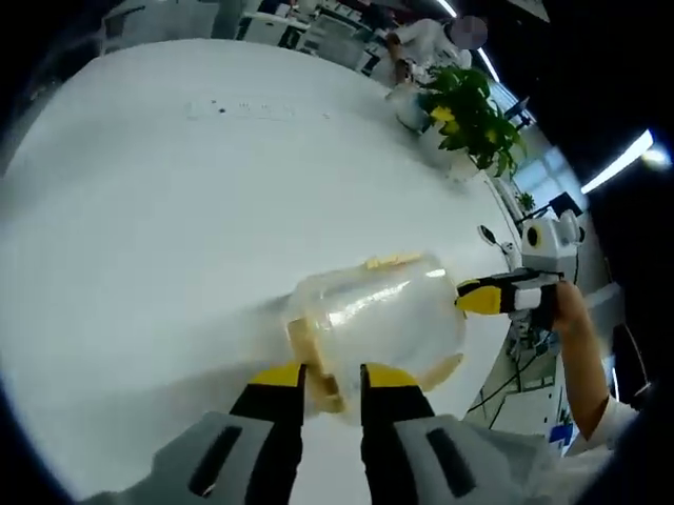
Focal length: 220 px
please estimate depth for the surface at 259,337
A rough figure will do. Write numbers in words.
seventeen centimetres

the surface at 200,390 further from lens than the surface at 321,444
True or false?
false

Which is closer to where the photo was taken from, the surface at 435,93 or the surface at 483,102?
the surface at 483,102

